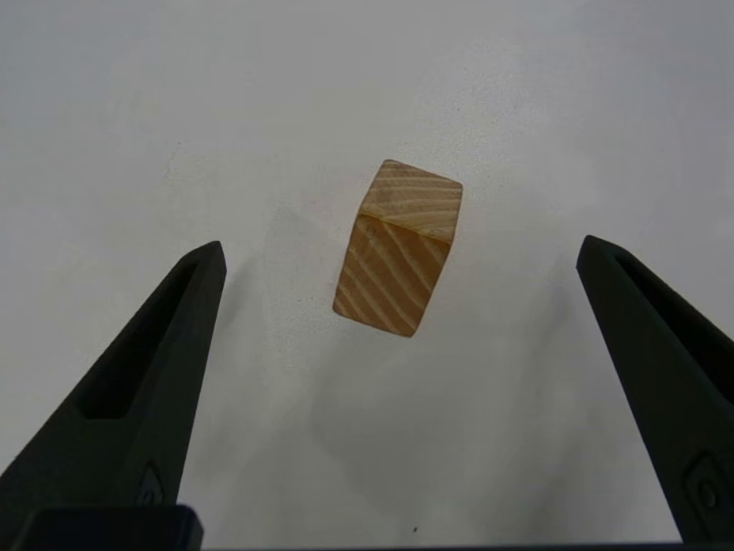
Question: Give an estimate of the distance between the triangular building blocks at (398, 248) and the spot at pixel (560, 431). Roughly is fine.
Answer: about 71 mm

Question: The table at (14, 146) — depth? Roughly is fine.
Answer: about 157 mm

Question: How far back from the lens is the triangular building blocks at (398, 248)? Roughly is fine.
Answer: about 131 mm

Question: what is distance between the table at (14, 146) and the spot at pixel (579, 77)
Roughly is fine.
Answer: about 177 mm

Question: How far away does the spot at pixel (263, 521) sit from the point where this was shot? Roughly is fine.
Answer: about 141 mm

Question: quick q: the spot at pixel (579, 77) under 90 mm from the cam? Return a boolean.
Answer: false

